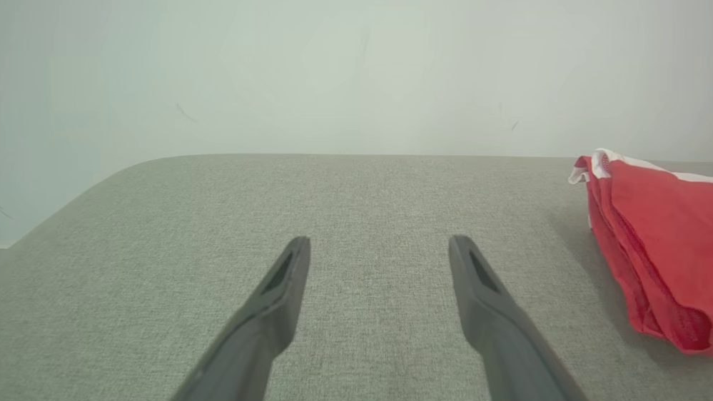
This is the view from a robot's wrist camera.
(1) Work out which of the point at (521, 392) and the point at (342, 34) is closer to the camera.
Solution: The point at (521, 392)
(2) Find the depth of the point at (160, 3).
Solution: Around 576 mm
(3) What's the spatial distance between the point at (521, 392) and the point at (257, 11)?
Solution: Around 647 mm
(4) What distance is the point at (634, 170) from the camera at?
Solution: Around 250 mm
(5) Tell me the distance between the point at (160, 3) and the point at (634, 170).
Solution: Around 678 mm
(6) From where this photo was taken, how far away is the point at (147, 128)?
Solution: Around 658 mm
